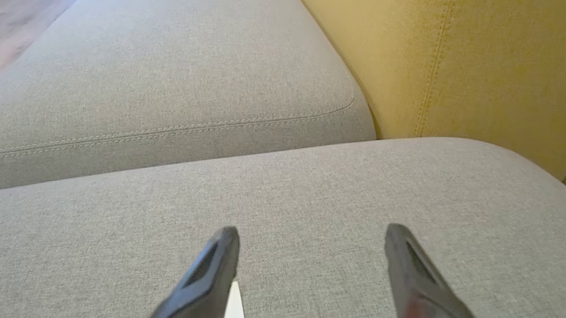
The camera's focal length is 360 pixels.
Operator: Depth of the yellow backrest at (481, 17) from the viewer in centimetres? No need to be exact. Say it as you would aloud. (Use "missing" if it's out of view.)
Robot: Thirty-eight centimetres
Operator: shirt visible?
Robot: No
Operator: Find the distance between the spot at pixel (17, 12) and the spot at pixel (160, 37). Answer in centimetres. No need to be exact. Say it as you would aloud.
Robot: Two hundred twenty centimetres
